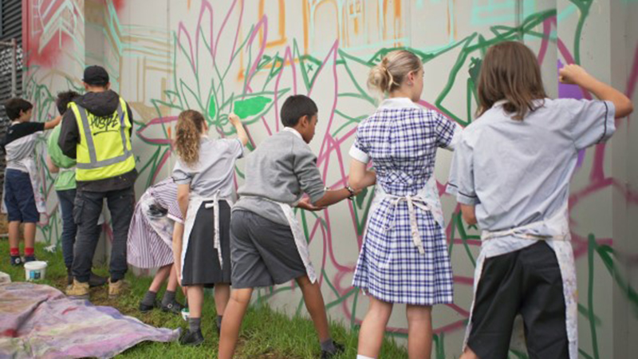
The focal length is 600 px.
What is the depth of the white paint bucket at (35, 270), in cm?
573.4
